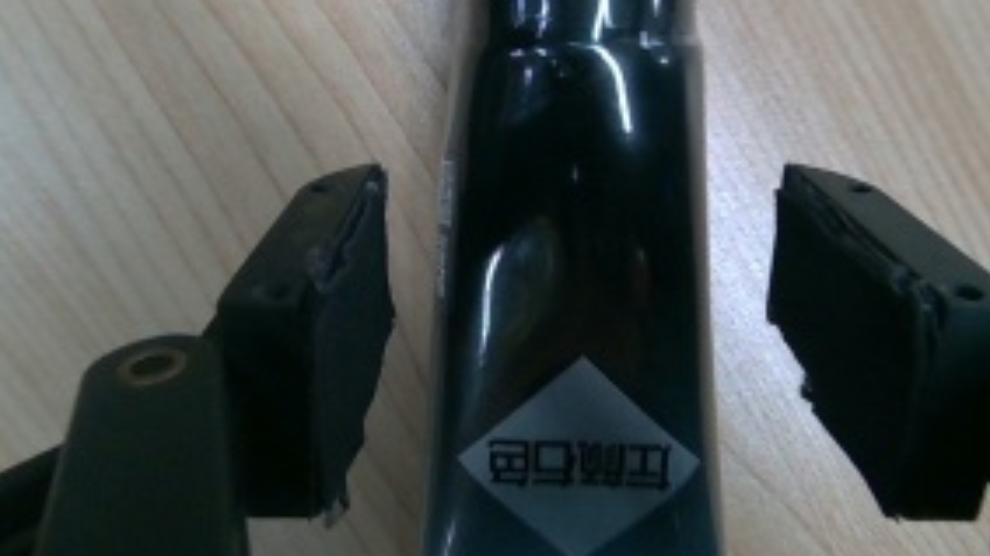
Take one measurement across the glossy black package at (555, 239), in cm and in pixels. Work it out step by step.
True size ≈ 4.1 cm
Edge pixels: (442, 239), (704, 239)
Size in the image = 704 - 442 = 262 px
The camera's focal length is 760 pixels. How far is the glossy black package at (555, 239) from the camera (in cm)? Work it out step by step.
Depth = focal length * true size / size in the image = 760 * 4.1 / 262 = 11.9 cm
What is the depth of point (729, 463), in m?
0.147
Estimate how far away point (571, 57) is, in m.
0.110
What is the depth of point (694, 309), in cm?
11.9
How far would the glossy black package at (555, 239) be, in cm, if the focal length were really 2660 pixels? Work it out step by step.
Depth = focal length * true size / size in the image = 2660 * 4.1 / 262 = 41.6 cm
